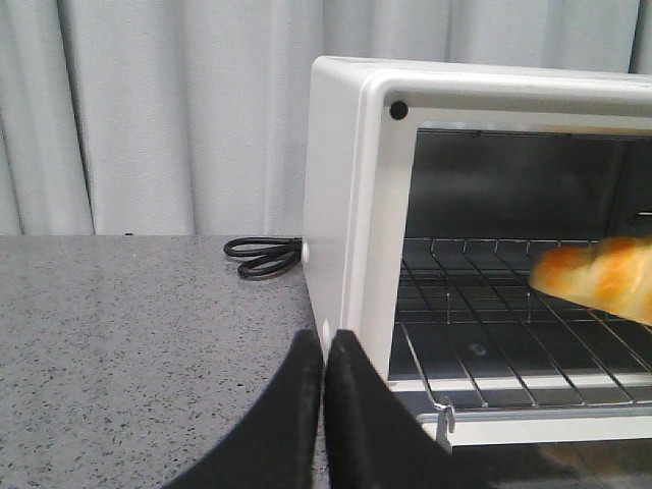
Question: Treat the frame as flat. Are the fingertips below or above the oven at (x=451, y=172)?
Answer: below

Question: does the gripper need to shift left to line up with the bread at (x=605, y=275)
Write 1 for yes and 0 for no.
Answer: 0

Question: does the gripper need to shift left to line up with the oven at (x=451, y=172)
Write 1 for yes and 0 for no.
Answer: 0

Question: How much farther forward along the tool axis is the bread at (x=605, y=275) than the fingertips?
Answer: 6.4 in

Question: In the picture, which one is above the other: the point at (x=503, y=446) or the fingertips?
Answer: the fingertips

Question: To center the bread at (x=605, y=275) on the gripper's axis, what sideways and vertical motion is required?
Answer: right by 6.4 in, down by 2.2 in

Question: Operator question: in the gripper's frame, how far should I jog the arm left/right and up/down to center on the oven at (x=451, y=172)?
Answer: right by 4.9 in, down by 2.0 in

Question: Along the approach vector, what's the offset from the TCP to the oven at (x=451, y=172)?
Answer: 14.4 in

